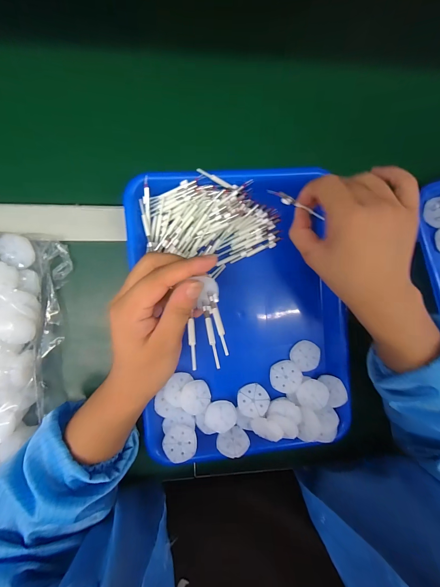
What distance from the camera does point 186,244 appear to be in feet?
1.03

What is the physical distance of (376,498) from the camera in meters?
0.26

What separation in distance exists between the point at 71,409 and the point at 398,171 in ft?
1.33

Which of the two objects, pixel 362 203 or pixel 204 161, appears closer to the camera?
pixel 362 203

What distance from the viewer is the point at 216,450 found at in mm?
318

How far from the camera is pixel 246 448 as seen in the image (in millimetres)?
314

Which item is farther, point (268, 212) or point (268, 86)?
point (268, 86)

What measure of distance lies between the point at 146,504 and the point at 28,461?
0.13 meters

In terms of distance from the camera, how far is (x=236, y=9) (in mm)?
595

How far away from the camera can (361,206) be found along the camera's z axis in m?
0.23

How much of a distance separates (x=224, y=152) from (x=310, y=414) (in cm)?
69.7

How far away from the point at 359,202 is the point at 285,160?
1.892 feet

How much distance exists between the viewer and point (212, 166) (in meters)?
0.77

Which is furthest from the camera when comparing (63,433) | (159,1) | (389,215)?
(159,1)

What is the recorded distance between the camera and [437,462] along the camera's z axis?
0.27 meters

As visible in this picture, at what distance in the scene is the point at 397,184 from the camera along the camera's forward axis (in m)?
0.26

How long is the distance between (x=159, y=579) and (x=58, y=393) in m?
0.20

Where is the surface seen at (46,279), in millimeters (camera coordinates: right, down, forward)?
(-194, -15, 301)

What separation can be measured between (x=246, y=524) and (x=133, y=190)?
0.37m

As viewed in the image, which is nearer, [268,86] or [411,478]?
[411,478]

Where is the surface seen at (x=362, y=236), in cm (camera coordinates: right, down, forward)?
(12.5, -5.0, 23.6)

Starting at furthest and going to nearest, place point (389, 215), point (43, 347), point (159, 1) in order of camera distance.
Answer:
point (159, 1) → point (43, 347) → point (389, 215)

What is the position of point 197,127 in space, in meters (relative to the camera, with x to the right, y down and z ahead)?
(-0.062, -0.451, 0.734)
